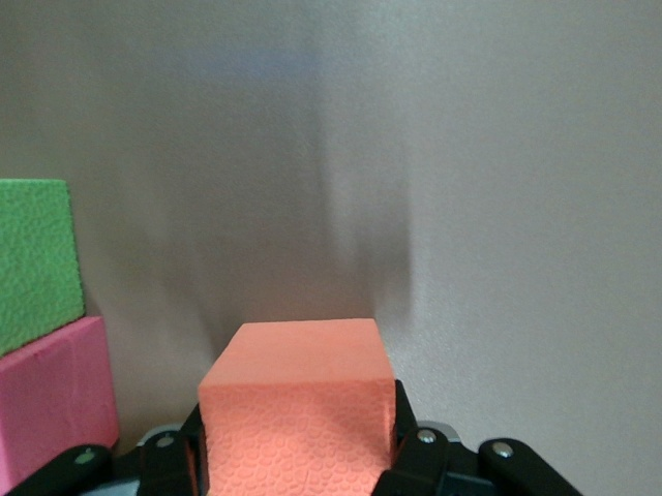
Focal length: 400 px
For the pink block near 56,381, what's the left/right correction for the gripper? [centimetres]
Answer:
9.3 cm left
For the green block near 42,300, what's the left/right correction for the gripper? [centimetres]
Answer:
10.1 cm left
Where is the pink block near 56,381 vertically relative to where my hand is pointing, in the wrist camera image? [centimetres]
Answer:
1.2 cm up
